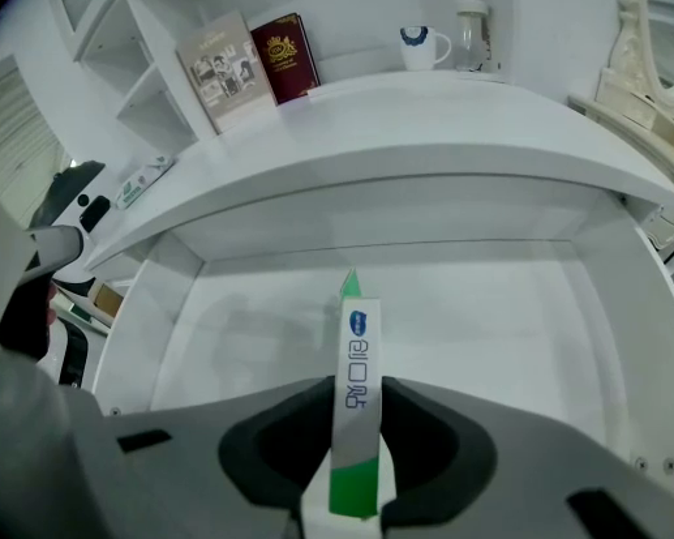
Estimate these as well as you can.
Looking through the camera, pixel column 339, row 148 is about 8.9 centimeters away.
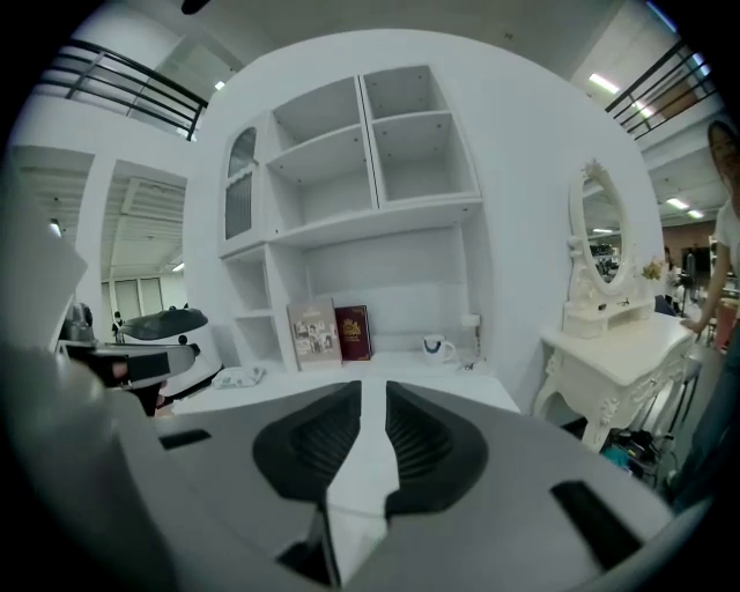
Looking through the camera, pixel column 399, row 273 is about 72.2 centimeters away.
